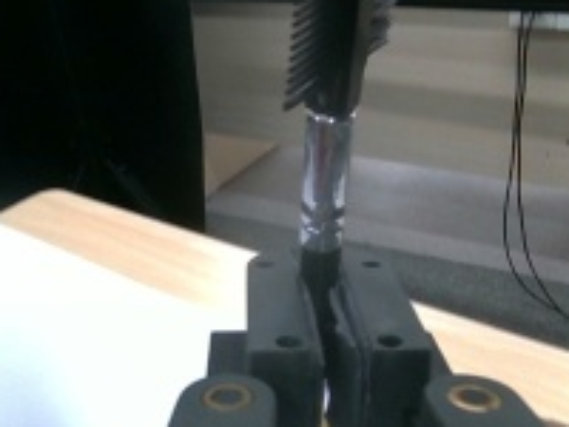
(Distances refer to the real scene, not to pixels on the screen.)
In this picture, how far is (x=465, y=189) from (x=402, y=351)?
1569mm

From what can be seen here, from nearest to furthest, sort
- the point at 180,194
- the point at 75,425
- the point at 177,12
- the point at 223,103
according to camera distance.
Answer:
1. the point at 75,425
2. the point at 177,12
3. the point at 180,194
4. the point at 223,103

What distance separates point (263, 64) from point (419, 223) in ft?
1.96

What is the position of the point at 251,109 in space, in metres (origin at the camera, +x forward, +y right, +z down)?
(1.733, -0.092, -0.284)

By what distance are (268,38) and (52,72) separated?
536mm

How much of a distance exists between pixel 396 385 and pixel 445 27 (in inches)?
54.31

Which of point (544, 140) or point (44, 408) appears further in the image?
point (544, 140)

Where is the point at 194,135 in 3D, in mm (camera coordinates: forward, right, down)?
(1423, -206, -177)

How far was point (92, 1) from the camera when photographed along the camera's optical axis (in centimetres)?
135.6

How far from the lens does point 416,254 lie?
5.616ft

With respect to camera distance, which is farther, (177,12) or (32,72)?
(32,72)

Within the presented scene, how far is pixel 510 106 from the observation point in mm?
1355

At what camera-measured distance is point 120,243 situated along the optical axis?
551mm

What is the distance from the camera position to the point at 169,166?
1477mm

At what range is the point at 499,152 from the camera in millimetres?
1416

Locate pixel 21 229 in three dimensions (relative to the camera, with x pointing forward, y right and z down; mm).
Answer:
(594, -258, 15)

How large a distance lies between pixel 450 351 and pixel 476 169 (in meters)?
1.13

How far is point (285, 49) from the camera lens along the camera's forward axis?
1584mm

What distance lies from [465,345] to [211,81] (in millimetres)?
1473

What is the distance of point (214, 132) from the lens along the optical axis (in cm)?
184.3

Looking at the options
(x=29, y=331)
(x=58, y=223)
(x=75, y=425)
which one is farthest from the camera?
(x=58, y=223)

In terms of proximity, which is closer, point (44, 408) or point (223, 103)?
point (44, 408)

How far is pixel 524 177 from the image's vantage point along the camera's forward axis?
142.6 centimetres
